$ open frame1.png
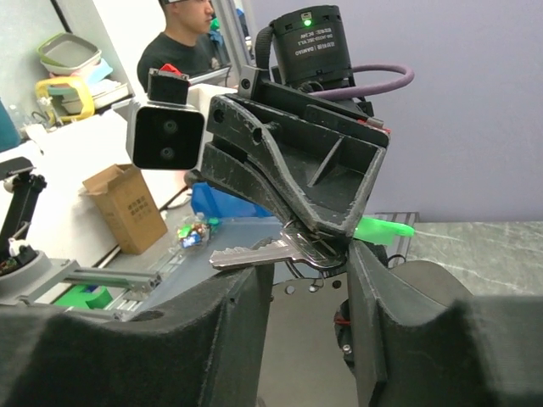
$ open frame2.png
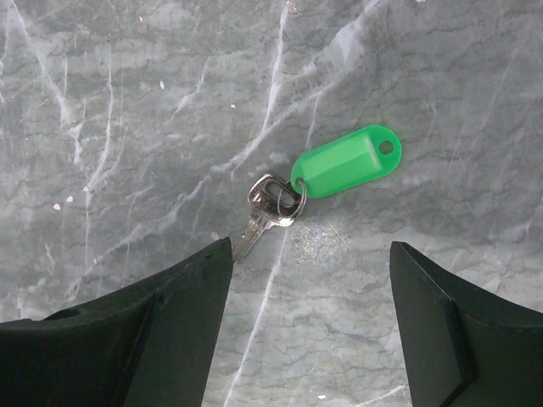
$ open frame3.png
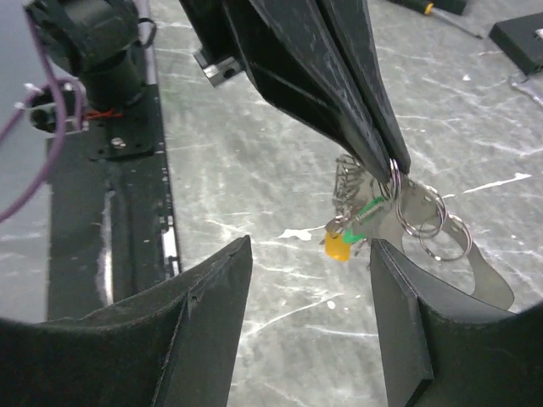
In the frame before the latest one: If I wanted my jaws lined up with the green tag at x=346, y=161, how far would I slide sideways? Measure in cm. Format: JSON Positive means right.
{"right_cm": 1.4}
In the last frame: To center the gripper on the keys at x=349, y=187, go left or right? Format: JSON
{"result": "right"}
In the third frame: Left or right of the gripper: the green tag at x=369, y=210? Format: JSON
{"result": "right"}
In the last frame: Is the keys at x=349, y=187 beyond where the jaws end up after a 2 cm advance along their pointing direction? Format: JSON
{"result": true}
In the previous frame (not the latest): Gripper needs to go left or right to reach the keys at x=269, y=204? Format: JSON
{"result": "left"}
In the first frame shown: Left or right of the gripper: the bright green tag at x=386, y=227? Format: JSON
{"result": "right"}
